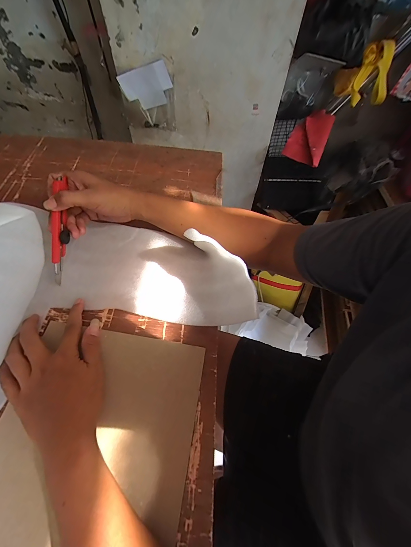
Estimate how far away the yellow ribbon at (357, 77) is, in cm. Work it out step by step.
Edge pixels: (376, 41), (376, 105)
Real span ≈ 16.2 cm
Span in pixels = 105 - 41 = 64 px
Focal length ≈ 240 px
Depth = focal length × real span / span in pixels = 240 × 16.2 / 64 = 60.8 cm
